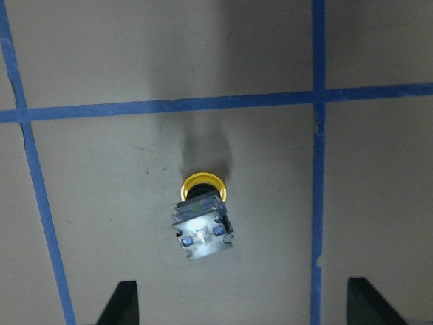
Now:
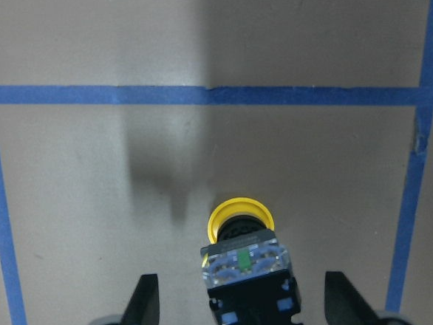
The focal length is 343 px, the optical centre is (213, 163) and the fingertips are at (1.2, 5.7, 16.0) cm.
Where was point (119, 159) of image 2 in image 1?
[117, 151]
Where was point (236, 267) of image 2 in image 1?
[191, 212]
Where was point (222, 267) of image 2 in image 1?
[183, 212]
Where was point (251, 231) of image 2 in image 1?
[204, 192]
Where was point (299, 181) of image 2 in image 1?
[239, 158]
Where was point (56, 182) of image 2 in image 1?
[77, 170]
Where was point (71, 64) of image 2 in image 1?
[80, 91]
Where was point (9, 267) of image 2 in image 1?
[49, 230]
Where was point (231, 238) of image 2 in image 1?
[192, 197]
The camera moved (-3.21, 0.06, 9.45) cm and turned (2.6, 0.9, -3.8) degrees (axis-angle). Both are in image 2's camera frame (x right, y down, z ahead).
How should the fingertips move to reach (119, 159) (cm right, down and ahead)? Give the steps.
Match in image 1: (117, 151)
Lens distortion: small
Without the rotation = (117, 151) rotated by (-2.6, -0.9, 3.8) degrees = (112, 160)
Shift in x = 112 - 119 = -7 px, too small to triangulate
Depth by eye ~ 19.4 cm
Right of the camera = (x - centre x) * depth / focal length = (119 - 213) * 19.4 / 343 = -5.3 cm
Down from the camera = (y - centre y) * depth / focal length = (159 - 163) * 19.4 / 343 = -0.2 cm
Offset = (right, down, depth) - fingertips = (-5.3, -0.2, 19.4) - (1.2, 5.7, 16.0) = (-6.5, -5.9, 3.4) cm
Between the fingers? no
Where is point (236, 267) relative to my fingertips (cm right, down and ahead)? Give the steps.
Match in image 1: (191, 212)
Lens distortion: small
Without the rotation = (191, 212) rotated by (-2.6, -0.9, 3.8) degrees = (182, 226)
Shift in x = 182 - 236 = -54 px
Pixels from centre = 182 - 213 = -31 px
Depth = (focal length * move right - pixels from centre * move ahead) / shift = (343 * (-3.21) - (-31) * 9.45) / (-54) = (-1101.03 - (-292.95)) / (-54) = -808.08 / (-54) = 15.0 cm
Right of the camera = (x - centre x) * depth / focal length = (236 - 213) * 15.0 / 343 = 1.0 cm
Down from the camera = (y - centre y) * depth / focal length = (267 - 163) * 15.0 / 343 = 4.5 cm
Offset = (right, down, depth) - fingertips = (1.0, 4.5, 15.0) - (1.2, 5.7, 16.0) = (-0.2, -1.2, -1.0) cm
Between the fingers? maybe
